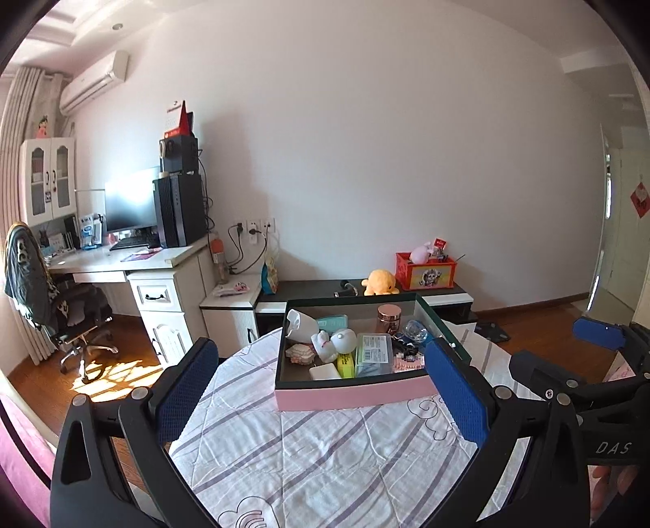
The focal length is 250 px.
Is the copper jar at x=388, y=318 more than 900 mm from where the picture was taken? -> no
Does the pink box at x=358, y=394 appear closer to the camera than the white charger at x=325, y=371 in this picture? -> yes
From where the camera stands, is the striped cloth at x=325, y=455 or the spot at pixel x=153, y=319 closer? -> the striped cloth at x=325, y=455
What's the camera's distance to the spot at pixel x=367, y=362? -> around 35.0 cm
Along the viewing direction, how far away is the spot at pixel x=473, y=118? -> around 123.2 cm
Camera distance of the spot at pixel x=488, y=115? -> around 121.2 cm
